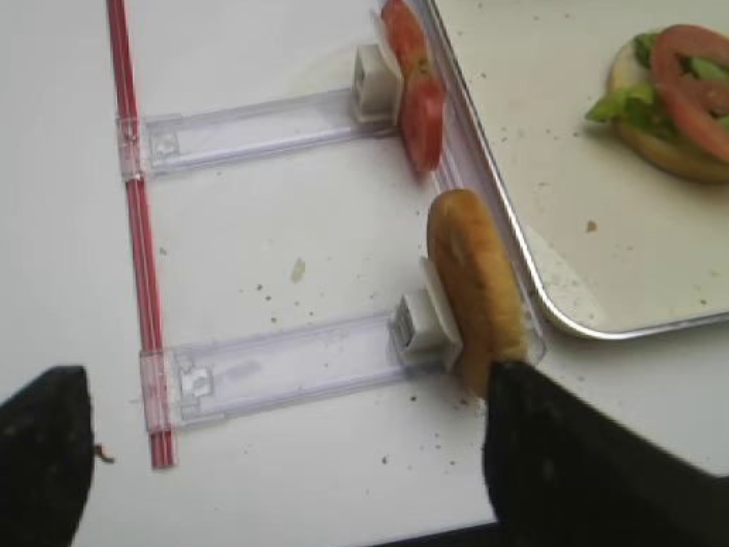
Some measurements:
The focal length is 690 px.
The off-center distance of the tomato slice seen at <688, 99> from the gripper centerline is 20.2 cm right.
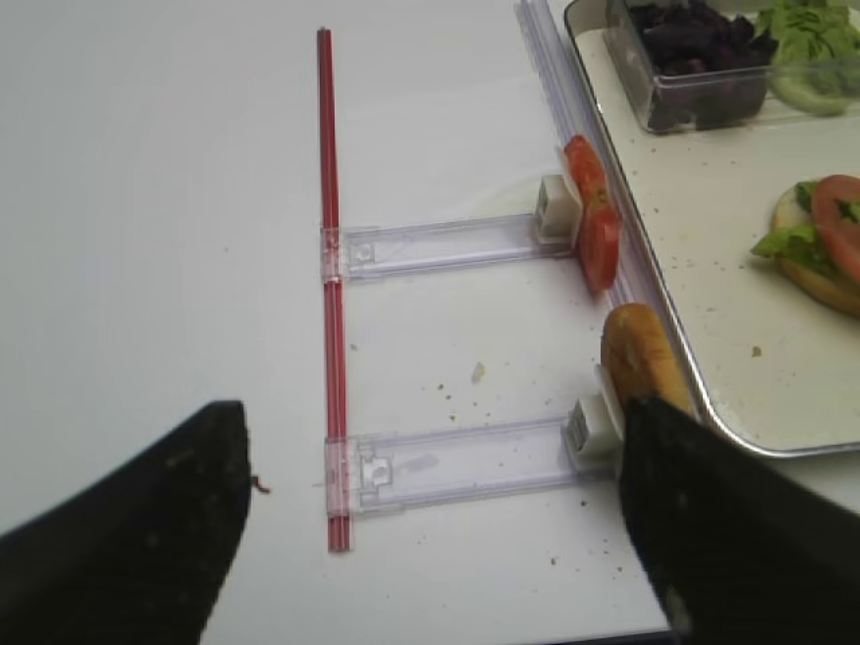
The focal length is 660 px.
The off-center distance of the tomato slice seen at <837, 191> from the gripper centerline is 23.3 cm right.
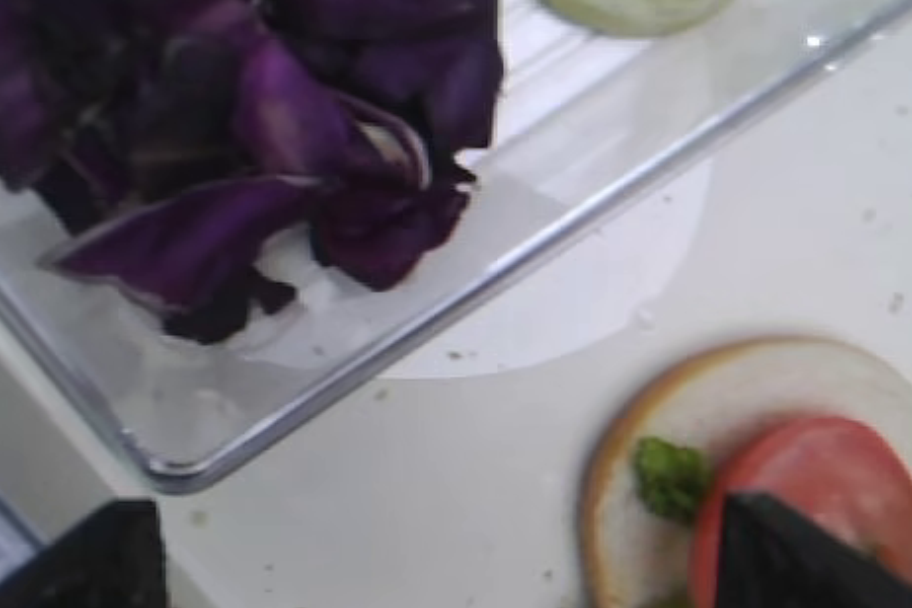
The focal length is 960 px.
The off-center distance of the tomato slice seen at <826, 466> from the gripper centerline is 8.3 cm right.
